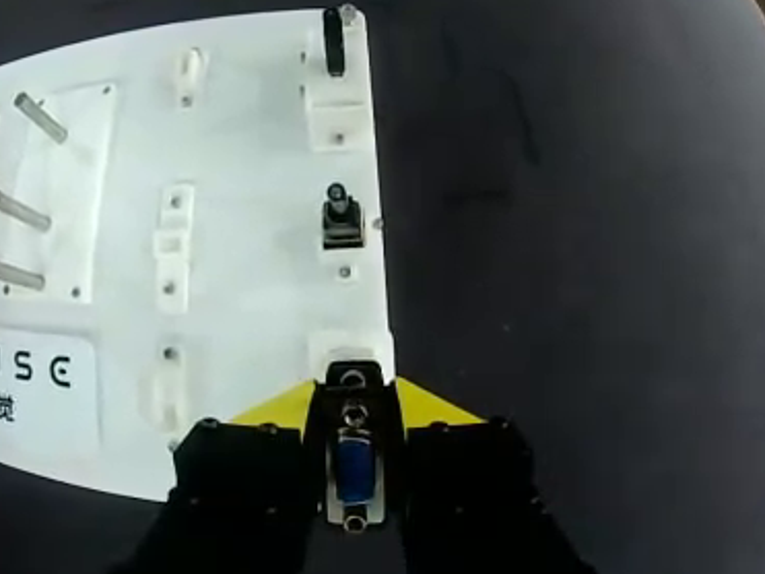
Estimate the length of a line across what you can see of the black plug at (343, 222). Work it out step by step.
True size: about 2.5 cm
Edges: (343, 184), (343, 248)
Apparent size = 248 - 184 = 64 px
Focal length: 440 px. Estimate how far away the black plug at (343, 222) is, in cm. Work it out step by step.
Depth = focal length * true size / apparent size = 440 * 2.5 / 64 = 17.2 cm
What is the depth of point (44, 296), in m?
0.168
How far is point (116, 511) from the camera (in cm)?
15.0
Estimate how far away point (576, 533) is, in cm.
16.3
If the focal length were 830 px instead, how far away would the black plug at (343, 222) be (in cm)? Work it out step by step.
Depth = focal length * true size / apparent size = 830 * 2.5 / 64 = 32.4 cm
